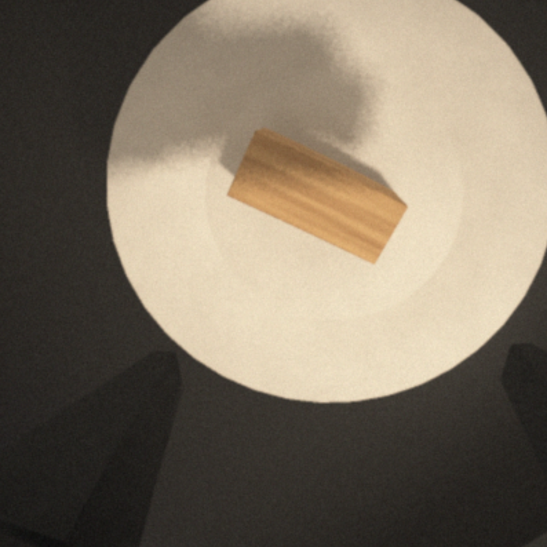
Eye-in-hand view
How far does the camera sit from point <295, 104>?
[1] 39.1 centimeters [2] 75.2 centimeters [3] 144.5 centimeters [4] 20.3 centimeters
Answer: 4
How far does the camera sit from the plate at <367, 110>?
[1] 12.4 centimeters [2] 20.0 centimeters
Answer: 2
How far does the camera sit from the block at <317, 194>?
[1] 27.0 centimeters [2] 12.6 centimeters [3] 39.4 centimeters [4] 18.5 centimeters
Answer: 4
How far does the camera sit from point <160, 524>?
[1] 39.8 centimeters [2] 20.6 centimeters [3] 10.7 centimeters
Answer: 1
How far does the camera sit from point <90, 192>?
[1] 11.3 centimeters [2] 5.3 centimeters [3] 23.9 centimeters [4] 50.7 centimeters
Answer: 3
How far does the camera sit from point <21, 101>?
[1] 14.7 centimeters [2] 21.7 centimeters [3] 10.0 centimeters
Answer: 2
